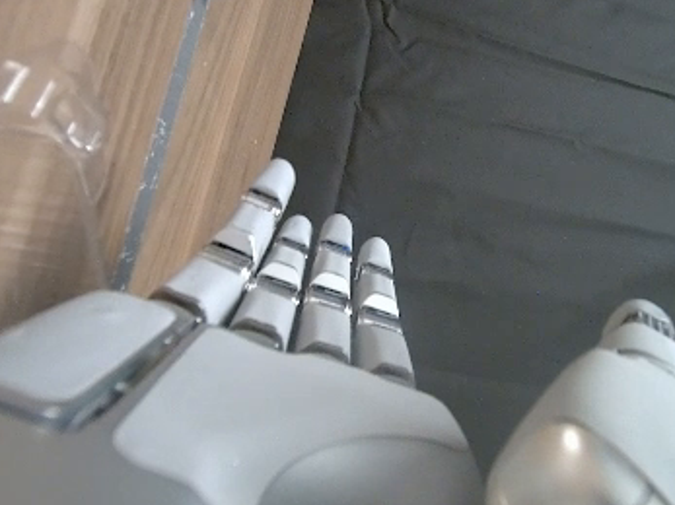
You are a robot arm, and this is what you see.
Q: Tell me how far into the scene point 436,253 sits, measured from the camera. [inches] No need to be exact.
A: 20in.
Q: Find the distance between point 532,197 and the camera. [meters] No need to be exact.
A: 0.52m.
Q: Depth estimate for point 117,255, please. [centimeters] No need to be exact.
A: 23cm.
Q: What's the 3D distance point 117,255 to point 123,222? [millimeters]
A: 16mm.
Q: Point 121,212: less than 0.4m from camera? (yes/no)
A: Yes.
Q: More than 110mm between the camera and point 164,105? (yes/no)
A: Yes.
